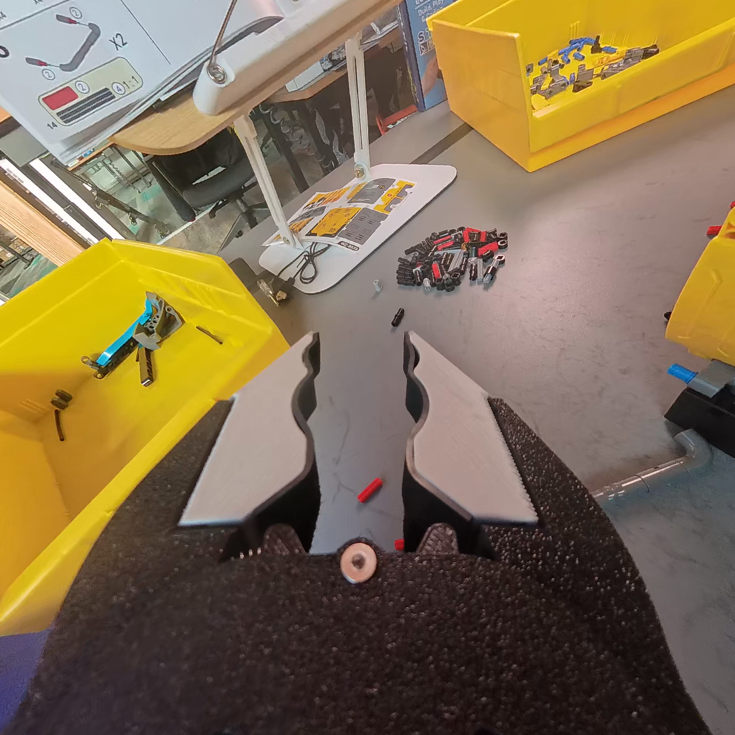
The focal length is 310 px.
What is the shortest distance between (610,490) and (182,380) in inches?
13.10

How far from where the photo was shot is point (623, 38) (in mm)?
363

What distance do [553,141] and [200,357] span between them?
0.378 metres

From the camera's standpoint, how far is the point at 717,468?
5.00 inches

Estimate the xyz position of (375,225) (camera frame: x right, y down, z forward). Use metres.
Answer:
(0.009, -0.155, 0.336)

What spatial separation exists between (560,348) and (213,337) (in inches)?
12.26

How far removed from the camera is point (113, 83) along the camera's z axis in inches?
6.98

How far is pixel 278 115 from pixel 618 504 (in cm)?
208.9

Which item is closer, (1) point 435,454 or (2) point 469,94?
(1) point 435,454

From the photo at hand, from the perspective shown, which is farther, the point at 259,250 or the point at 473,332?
the point at 259,250

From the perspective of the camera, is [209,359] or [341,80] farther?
[341,80]

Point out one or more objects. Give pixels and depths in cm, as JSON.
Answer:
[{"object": "blue-and-grey assembly", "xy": [135, 338], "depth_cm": 34.1}, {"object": "small grey bush", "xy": [376, 286], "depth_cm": 27.3}, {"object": "sticker sheet", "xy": [350, 214], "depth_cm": 35.5}]

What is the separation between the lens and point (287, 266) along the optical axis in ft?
1.171

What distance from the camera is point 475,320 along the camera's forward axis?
0.218 metres

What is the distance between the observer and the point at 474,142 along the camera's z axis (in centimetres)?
37.6

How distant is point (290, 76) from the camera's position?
0.776 feet

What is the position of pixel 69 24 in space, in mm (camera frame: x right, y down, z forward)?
(-160, -185, 166)

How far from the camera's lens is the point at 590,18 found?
398 mm
